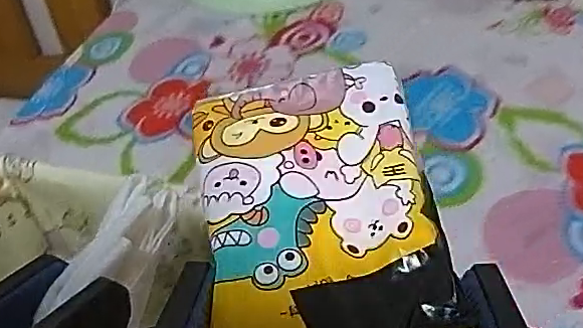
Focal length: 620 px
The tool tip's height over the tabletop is 14.3 centimeters.
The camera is 25.3 centimeters above the tabletop.
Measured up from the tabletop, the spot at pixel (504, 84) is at 0.0 centimeters.
